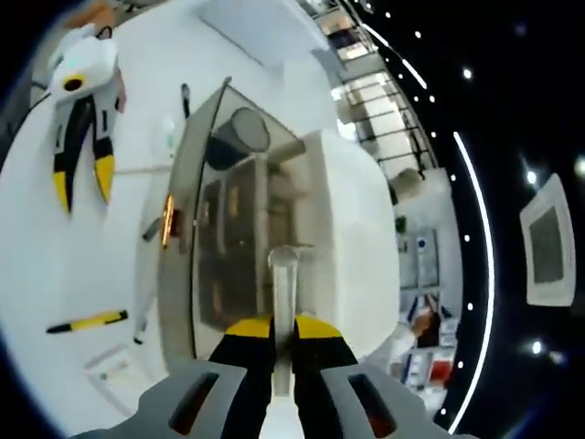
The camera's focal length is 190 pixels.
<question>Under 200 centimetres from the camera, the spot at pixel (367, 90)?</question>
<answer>no</answer>
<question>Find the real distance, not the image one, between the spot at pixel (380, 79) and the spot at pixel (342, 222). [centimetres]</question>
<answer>671.5 centimetres</answer>
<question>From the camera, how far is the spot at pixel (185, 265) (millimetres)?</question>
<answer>81 millimetres</answer>
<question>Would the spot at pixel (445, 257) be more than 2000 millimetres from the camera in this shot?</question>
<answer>yes</answer>
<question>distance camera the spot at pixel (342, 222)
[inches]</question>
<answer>6.5 inches</answer>
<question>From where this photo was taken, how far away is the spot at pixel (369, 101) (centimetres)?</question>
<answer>454.0 centimetres</answer>
